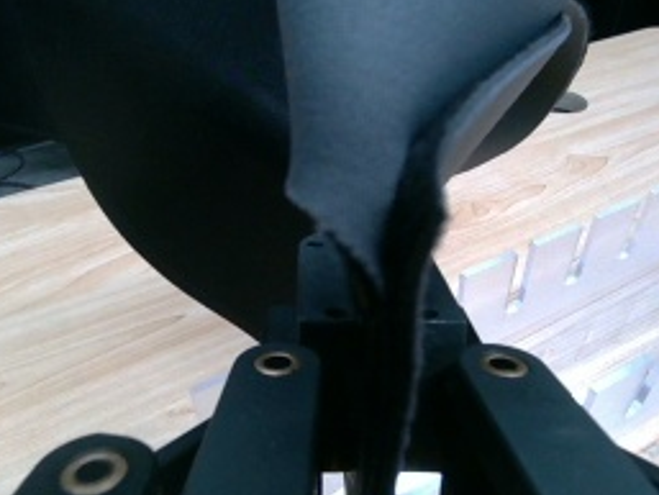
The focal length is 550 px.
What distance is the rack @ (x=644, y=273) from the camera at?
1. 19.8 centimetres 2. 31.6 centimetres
2. 31.6 centimetres
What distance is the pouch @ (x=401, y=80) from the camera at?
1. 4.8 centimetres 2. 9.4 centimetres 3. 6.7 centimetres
3. 6.7 centimetres
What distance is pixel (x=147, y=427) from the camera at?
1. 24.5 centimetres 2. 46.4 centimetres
1. 24.5 centimetres
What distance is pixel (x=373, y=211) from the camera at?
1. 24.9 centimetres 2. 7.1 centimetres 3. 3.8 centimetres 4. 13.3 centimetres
2. 7.1 centimetres
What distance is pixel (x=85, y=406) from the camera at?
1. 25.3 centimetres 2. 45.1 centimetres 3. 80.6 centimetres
1. 25.3 centimetres
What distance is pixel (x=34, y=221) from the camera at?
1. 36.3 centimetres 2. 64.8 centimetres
1. 36.3 centimetres
